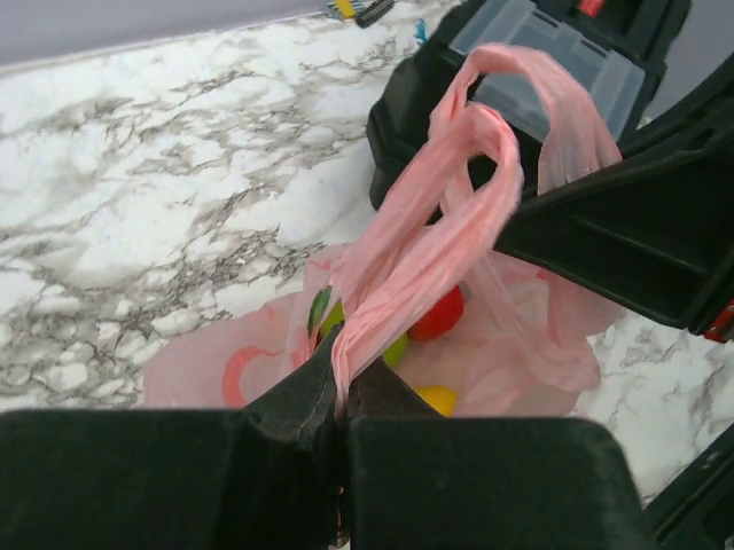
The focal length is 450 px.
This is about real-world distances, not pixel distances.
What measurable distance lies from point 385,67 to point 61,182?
1.348 ft

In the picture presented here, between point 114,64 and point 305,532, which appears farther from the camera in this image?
point 114,64

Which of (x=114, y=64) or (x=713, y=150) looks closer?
(x=713, y=150)

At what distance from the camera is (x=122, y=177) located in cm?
45.4

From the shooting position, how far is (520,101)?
0.317m

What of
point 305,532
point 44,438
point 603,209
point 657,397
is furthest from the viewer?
point 657,397

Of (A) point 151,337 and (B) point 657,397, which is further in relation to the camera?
(B) point 657,397

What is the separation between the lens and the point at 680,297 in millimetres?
162

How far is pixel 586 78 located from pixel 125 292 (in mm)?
429

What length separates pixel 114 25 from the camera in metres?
0.506

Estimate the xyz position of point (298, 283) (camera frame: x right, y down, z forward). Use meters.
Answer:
(-0.071, 0.003, 0.447)

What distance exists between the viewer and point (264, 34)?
1.899ft

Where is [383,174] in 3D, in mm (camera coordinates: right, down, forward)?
(13, -101, 428)

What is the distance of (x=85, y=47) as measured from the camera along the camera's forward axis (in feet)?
1.669

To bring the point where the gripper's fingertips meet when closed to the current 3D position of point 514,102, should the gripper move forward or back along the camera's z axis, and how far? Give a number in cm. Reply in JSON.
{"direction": "forward", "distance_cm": 16.8}

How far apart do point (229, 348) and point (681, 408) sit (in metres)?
0.476

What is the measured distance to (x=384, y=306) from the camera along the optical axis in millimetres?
110

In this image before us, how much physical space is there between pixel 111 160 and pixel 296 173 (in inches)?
7.44

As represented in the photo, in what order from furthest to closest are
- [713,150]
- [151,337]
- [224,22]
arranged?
1. [224,22]
2. [151,337]
3. [713,150]

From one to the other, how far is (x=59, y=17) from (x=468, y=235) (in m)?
0.575

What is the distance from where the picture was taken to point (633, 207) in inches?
6.22

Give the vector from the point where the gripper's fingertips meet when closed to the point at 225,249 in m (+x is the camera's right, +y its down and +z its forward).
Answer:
(-0.137, -0.050, 0.296)

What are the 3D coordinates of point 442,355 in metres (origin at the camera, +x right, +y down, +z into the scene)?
(0.066, 0.069, 0.414)

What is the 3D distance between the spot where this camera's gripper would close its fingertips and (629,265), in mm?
110

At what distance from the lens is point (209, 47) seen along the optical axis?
550 millimetres

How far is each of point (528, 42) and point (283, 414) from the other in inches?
14.36

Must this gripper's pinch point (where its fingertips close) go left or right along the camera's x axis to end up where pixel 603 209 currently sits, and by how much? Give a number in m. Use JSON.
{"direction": "right", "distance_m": 0.092}
